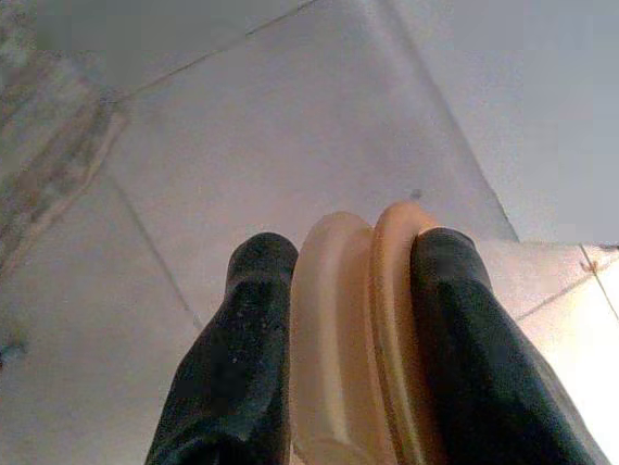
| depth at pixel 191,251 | 67.3 centimetres |
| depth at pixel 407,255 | 8.7 centimetres |
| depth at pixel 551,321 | 67.8 centimetres |
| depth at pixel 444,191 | 66.9 centimetres |
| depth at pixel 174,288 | 67.2 centimetres |
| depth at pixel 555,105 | 47.7 centimetres |
